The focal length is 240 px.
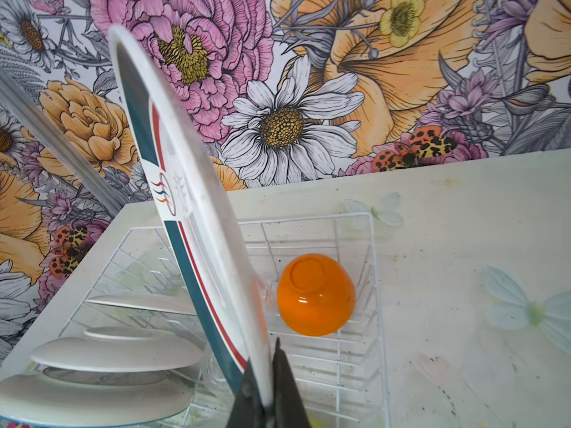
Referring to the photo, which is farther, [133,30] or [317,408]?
[133,30]

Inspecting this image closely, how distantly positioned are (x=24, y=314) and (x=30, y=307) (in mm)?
19

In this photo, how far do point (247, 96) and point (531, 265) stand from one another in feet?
1.721

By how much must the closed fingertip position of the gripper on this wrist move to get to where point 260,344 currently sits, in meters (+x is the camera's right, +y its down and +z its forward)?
(0.001, -0.017, -0.017)

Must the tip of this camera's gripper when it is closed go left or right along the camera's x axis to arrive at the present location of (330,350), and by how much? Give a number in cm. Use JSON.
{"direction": "right", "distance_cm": 7.0}

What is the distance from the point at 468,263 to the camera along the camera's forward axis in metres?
0.366

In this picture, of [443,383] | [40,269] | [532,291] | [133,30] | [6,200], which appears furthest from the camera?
[40,269]

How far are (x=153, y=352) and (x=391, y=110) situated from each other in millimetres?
530

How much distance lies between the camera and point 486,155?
51.7 centimetres

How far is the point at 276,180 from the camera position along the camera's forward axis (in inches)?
25.20

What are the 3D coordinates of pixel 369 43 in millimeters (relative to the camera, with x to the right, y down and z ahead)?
(133, -258, 417)

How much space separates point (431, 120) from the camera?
1.586 ft

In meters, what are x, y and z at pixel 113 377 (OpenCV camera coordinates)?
(-0.189, 0.168, 0.239)

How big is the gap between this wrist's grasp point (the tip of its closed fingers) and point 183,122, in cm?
8.7

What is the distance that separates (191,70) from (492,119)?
1.877ft

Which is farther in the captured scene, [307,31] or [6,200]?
[6,200]

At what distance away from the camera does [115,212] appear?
79.3cm

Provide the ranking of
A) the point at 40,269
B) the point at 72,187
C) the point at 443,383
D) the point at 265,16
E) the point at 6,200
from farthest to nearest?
the point at 72,187 → the point at 40,269 → the point at 6,200 → the point at 265,16 → the point at 443,383

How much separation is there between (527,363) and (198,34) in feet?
2.121

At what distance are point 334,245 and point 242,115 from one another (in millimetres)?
328

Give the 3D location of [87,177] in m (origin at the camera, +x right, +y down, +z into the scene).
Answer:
(-0.626, -0.106, 0.711)

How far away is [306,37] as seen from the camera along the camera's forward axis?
0.423m

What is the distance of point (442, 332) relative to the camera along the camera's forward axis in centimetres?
31.3

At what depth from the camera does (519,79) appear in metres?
0.424

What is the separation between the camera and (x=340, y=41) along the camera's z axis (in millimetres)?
420

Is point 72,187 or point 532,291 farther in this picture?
point 72,187

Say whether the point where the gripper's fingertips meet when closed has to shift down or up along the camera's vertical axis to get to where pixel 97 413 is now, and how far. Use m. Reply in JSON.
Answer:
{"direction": "down", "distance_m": 0.116}
